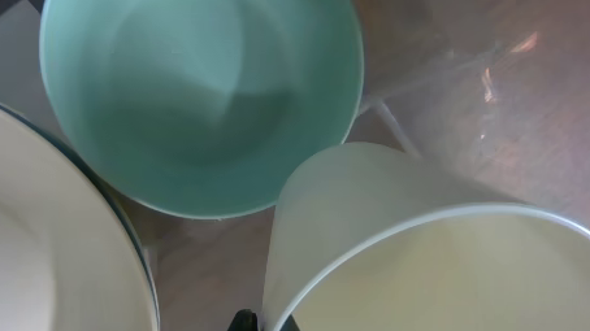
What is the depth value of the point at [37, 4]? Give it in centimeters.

The camera is 20 centimeters from the point at [37, 4].

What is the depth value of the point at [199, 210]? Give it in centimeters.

The camera is 17 centimeters from the point at [199, 210].

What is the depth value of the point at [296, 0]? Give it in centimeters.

The camera is 20 centimeters from the point at [296, 0].

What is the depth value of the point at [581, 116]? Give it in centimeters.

The camera is 30 centimeters from the point at [581, 116].

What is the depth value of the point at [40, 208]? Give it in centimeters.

The camera is 17 centimeters from the point at [40, 208].

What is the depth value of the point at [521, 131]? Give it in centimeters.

The camera is 29 centimeters from the point at [521, 131].

